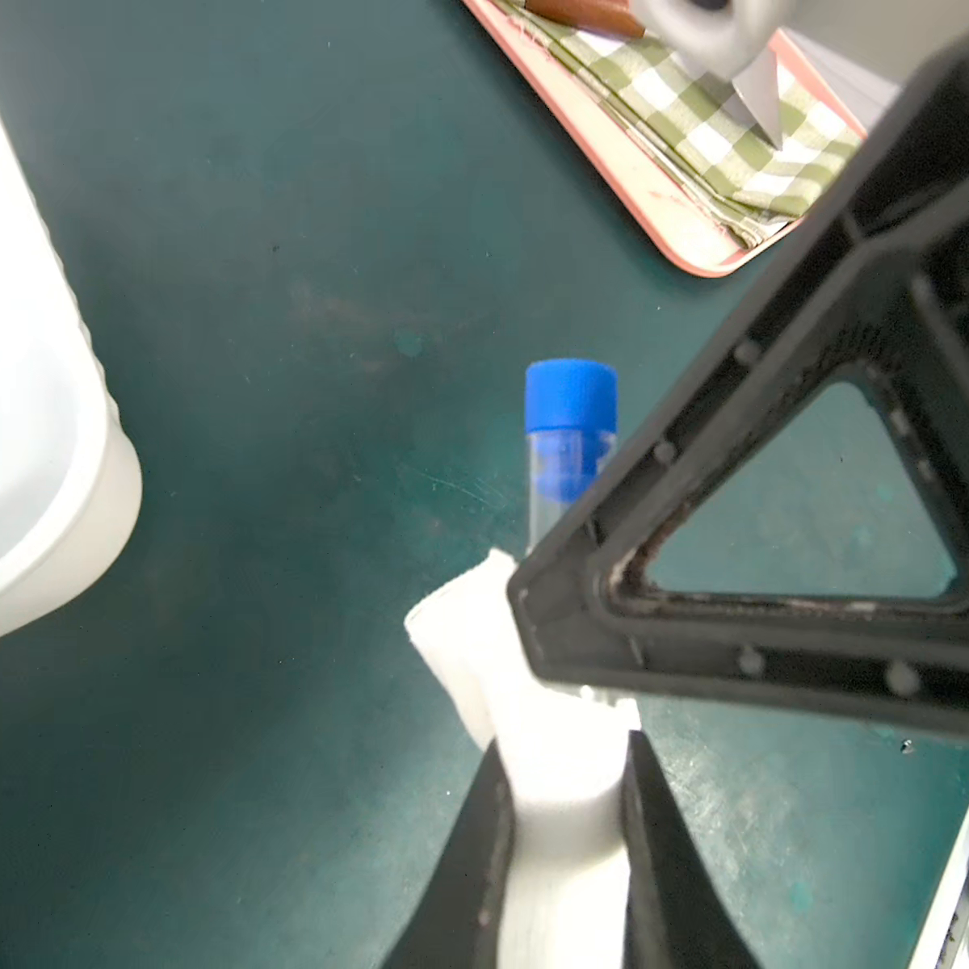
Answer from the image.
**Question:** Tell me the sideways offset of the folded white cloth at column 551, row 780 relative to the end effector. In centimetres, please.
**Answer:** 0.2 cm to the left.

